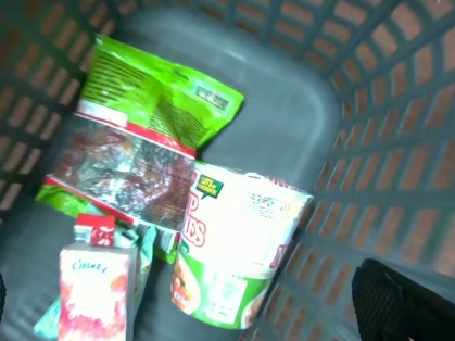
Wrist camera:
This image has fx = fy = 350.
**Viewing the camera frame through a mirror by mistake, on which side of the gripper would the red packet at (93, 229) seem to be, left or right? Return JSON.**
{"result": "right"}

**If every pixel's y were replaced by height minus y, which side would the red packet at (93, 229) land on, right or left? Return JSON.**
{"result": "left"}

